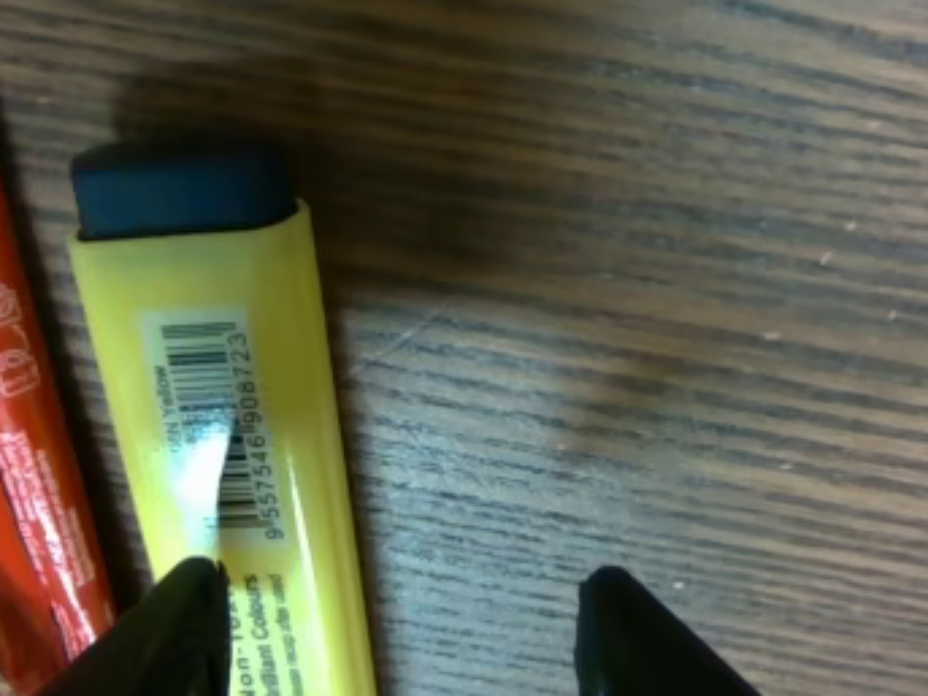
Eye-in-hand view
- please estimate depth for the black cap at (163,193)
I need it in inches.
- Along the camera's viewing axis, the black cap at (163,193) is 3.5 in out.
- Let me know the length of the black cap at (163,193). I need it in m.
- The longest side of the black cap at (163,193) is approximately 0.022 m.
